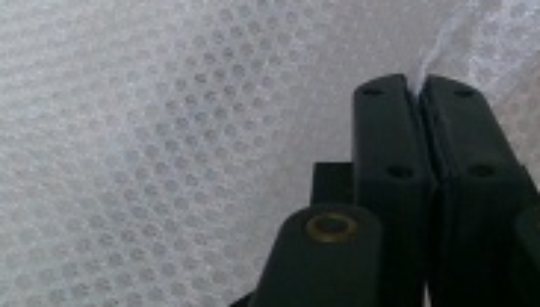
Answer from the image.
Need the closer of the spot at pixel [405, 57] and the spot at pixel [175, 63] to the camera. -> The spot at pixel [405, 57]
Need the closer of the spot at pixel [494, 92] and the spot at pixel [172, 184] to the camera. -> The spot at pixel [494, 92]
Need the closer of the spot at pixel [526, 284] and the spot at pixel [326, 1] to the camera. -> The spot at pixel [526, 284]
